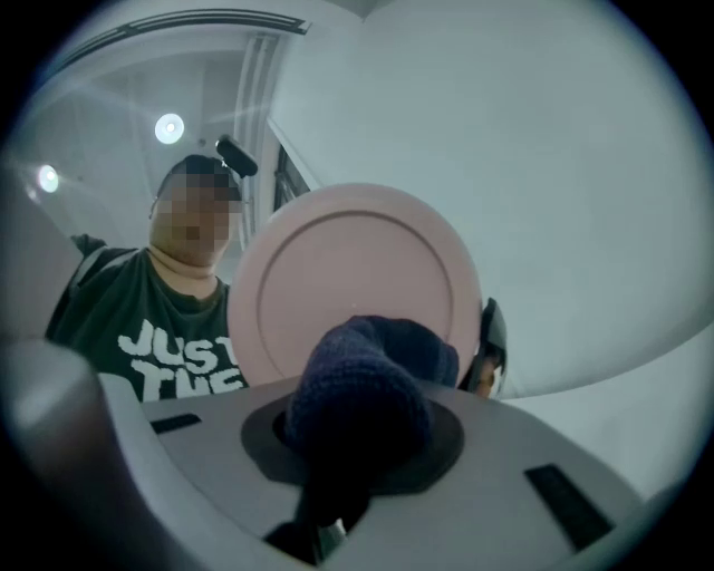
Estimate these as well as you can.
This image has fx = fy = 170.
Tell which is farther away: the spot at [209, 305] or the spot at [491, 278]. Tell me briefly. Farther: the spot at [491, 278]
Less than 20 cm between the lens and the spot at [469, 231]? (Y/N) N
Please tell me the depth of the spot at [281, 178] as seen from the camera. No need to be exact. Tell me briefly. About 257 cm.
I'd like to know the distance between the spot at [250, 145] and the spot at [491, 278]. No need to be exact. Tell me briefly. Roughly 401 cm.
camera to the spot at [316, 133] distance pls
No need to be exact. Answer in a sentence. That's 88 cm.
The spot at [469, 231] is how far from the spot at [281, 178]? No need to be exact. Tell me briefly. Around 326 cm, point to point.
Guess how far the spot at [285, 190] is from the lens. No need to be exact. Tell me briefly. About 257 cm from the camera.
Tell me the distance between the camera and the spot at [250, 145]. No need to be exact. Tell me briefly. Somewhere near 228 cm.
